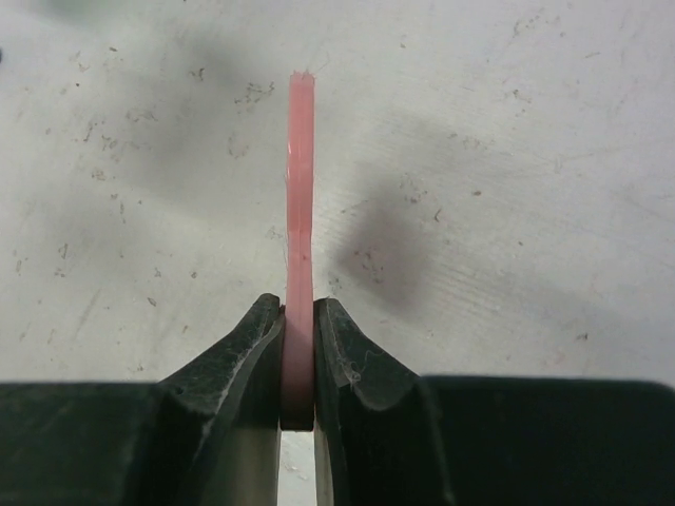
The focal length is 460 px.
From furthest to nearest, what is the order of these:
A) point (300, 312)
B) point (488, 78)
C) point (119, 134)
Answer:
1. point (119, 134)
2. point (488, 78)
3. point (300, 312)

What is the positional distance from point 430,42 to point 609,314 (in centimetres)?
22.2

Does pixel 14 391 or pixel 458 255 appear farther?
pixel 458 255

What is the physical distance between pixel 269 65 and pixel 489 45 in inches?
6.90

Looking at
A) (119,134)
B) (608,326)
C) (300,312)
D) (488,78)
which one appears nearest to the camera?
(300,312)

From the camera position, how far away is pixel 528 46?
318mm

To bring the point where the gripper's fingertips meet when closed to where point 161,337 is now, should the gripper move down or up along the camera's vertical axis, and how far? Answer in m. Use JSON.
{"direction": "down", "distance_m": 0.050}

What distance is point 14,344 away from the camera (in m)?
0.407

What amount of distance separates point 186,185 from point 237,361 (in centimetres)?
32.6

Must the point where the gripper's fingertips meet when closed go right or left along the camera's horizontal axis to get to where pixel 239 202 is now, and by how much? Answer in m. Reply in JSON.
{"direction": "left", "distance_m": 0.065}

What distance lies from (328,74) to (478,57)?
0.369ft

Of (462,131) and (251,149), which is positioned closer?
(462,131)

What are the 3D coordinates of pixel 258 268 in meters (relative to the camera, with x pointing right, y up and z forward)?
(-0.060, -0.011, 0.344)

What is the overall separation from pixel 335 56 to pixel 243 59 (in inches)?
3.48

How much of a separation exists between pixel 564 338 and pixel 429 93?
187 mm

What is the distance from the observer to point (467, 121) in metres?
0.319

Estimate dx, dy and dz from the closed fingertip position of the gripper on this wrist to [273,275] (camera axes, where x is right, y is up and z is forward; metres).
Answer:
(-0.035, 0.001, 0.190)

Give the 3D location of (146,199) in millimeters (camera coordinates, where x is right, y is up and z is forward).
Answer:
(-170, 47, 395)

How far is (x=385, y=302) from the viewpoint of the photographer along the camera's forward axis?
0.308m

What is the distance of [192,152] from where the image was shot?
391mm

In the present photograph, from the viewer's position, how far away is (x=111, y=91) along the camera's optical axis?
0.442 meters

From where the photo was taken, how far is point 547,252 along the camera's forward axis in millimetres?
284

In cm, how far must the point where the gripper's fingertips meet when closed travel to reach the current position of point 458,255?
17.7

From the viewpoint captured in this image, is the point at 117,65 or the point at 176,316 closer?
the point at 176,316

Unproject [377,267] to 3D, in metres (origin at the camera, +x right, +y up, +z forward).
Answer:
(0.026, -0.010, 0.315)

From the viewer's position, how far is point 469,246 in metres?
0.300

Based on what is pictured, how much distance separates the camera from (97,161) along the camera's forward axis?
42.6 centimetres
